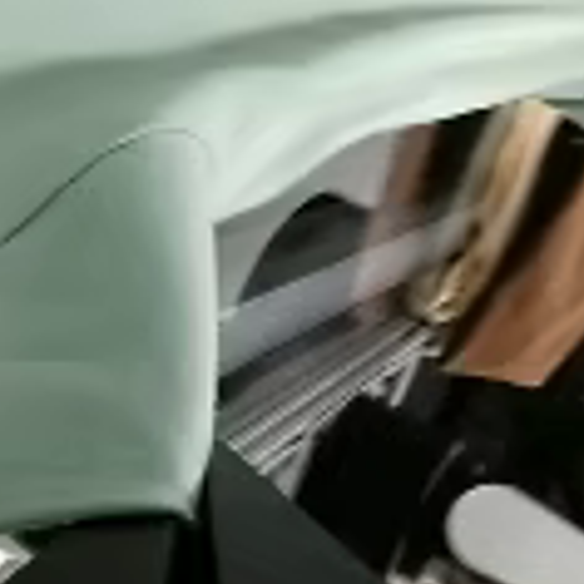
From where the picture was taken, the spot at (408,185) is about 0.737 m away.
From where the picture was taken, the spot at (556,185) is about 0.917 m away.
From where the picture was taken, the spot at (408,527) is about 0.693 m away.
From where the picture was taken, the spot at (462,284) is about 0.961 m away.
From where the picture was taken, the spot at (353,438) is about 0.716 m away.
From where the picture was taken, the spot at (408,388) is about 1.000 m away.
